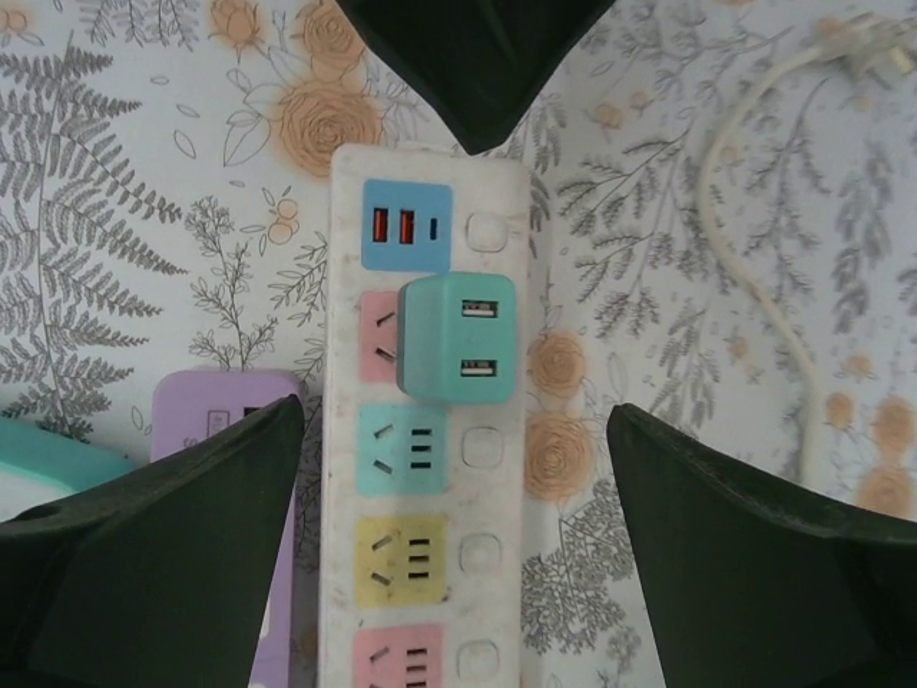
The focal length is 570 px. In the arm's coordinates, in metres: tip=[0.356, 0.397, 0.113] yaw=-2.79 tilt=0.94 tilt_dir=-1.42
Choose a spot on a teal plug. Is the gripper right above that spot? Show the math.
Teal plug: at (456, 316)
Where the gripper would land: (435, 407)
Gap right in the picture ≈ 0.005 m
Gap up in the picture ≈ 0.028 m
Picture right, in the arm's axes = (cos(yaw), sin(yaw)) = (cos(-2.79), sin(-2.79)) = (-0.939, -0.344)
Picture up, in the arm's axes = (-sin(yaw), cos(yaw)) = (0.344, -0.939)
Move = gap right * picture right + gap up * picture up = 0.005 * (-0.939, -0.344) + 0.028 * (0.344, -0.939) = (0.005, -0.028) m
Goal = tip + move = (0.356, 0.397) + (0.005, -0.028) = (0.361, 0.369) m
Distance to move = sqrt(0.005^2 + (-0.028)^2) = 0.028 m
Lined up (within 0.02 m)? 0.028 >= 0.02, so no
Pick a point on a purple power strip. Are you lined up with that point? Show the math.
Purple power strip: at (195, 402)
Where the gripper would land: (435, 407)
Gap right in the picture ≈ -0.076 m
Gap up in the picture ≈ 0.000 m
Picture right, in the arm's axes = (cos(yaw), sin(yaw)) = (cos(-2.79), sin(-2.79)) = (-0.939, -0.344)
Picture up, in the arm's axes = (-sin(yaw), cos(yaw)) = (0.344, -0.939)
Move = gap right * picture right + gap up * picture up = -0.076 * (-0.939, -0.344) + 0.000 * (0.344, -0.939) = (0.071, 0.026) m
Goal = tip + move = (0.356, 0.397) + (0.071, 0.026) = (0.427, 0.423) m
Distance to move = sqrt(0.071^2 + 0.026^2) = 0.076 m
Lined up (within 0.02 m)? 0.076 >= 0.02, so no
